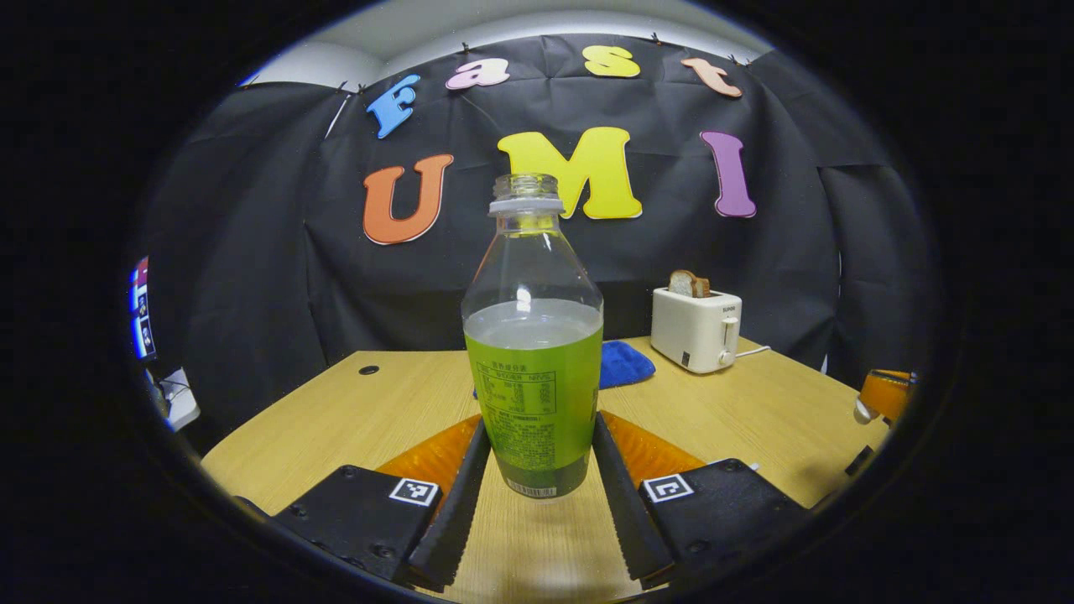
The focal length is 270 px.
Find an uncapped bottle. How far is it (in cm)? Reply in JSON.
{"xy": [534, 352], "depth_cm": 8.8}
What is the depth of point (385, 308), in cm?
63.7
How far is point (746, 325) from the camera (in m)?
0.608
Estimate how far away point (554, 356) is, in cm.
8.9
